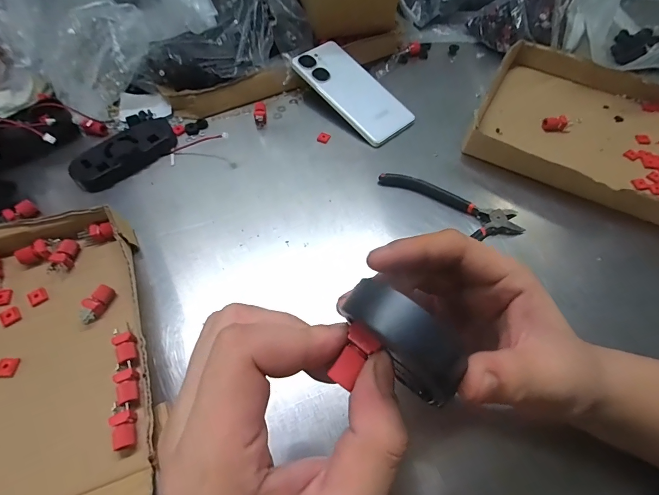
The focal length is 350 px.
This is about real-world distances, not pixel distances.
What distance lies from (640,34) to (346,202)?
1.930 feet

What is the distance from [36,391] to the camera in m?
0.28

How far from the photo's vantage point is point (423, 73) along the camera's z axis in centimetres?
51.6

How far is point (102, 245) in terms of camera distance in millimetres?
333

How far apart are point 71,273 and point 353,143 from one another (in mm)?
321

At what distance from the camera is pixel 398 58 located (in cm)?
51.2

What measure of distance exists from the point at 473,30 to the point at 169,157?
0.49 metres

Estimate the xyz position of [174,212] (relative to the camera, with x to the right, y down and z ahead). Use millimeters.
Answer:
(-160, -36, 357)

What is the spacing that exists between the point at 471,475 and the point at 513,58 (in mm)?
515

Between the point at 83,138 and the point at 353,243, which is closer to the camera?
the point at 353,243

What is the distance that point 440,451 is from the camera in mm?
343

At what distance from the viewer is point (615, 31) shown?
0.56 meters

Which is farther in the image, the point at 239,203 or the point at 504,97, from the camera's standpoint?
the point at 504,97

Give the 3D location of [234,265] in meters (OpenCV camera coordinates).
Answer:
(-0.088, 0.016, 0.323)

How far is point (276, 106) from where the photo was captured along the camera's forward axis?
1.493ft

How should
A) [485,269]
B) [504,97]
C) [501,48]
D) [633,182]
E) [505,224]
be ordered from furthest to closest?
[501,48] > [504,97] > [633,182] > [505,224] > [485,269]

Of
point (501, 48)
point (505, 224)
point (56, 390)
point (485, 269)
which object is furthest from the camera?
point (501, 48)

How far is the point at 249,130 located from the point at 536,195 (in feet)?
1.11

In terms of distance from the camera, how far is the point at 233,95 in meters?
0.44

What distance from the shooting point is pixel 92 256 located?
0.33m

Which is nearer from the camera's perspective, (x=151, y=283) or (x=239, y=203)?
(x=151, y=283)

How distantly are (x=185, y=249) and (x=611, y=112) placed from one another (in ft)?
1.81

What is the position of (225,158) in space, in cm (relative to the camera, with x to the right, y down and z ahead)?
(-12.2, -10.3, 40.4)
